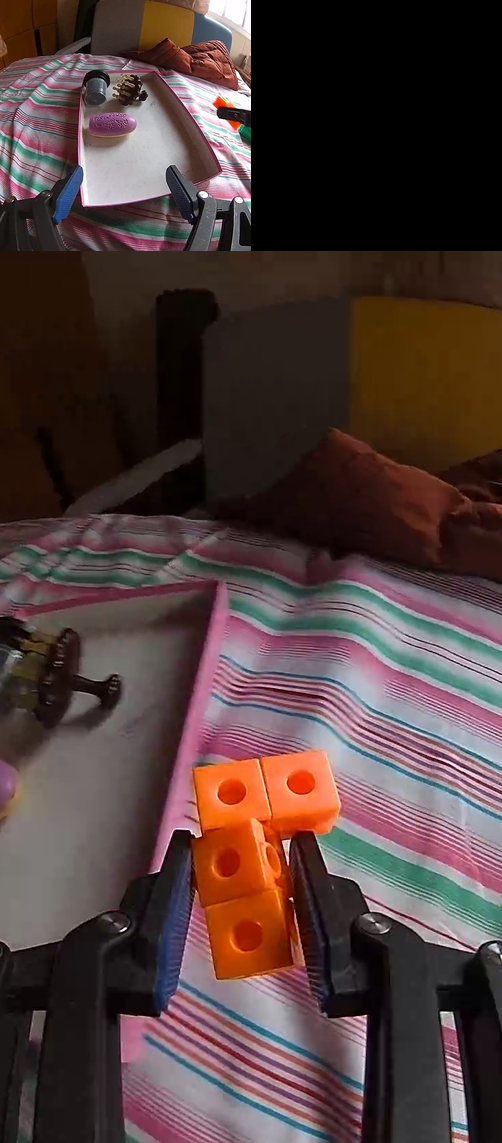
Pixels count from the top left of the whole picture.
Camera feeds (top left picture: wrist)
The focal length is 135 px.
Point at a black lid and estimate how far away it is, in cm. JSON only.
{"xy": [97, 74], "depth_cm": 25.1}
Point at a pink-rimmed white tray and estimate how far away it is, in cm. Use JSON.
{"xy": [191, 117], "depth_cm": 21.7}
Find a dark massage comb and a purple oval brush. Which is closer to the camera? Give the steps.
Dark massage comb: at (130, 90), depth ≈ 23.6 cm
Purple oval brush: at (113, 124), depth ≈ 19.5 cm
Compare the depths: 19.5 < 23.6
Closer: purple oval brush
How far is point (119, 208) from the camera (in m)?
0.142
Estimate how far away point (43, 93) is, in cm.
29.2
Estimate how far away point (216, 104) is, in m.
0.176
